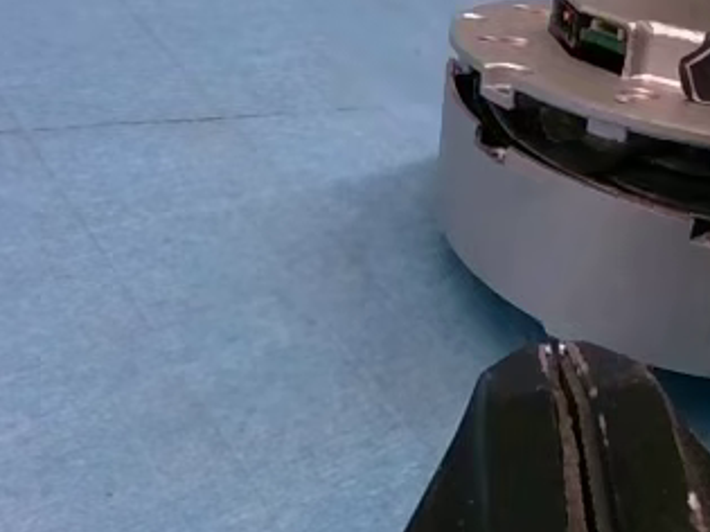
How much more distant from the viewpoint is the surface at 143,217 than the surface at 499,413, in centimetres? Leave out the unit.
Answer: 8.3
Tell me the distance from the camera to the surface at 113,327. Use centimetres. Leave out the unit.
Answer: 14.0
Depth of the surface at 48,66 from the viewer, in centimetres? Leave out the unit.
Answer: 20.4
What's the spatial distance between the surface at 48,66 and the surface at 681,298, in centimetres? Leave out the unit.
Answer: 14.9
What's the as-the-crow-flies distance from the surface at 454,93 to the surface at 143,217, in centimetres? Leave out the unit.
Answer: 6.0
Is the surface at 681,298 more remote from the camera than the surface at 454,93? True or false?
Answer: false
